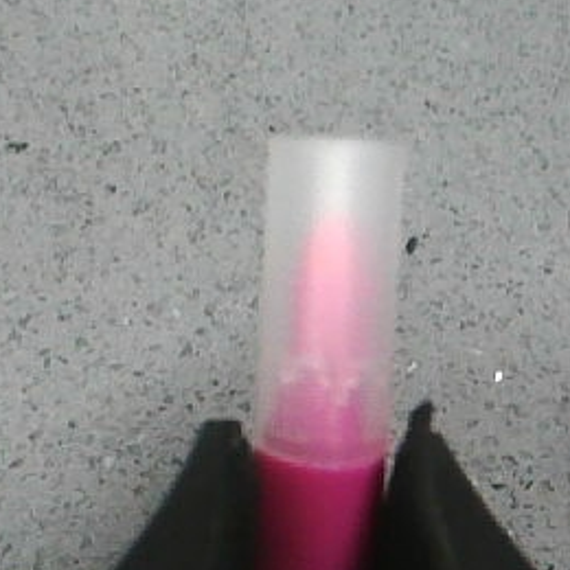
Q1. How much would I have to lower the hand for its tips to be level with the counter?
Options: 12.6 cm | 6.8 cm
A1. 12.6 cm

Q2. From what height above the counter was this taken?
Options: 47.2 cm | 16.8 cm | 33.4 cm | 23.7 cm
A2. 23.7 cm

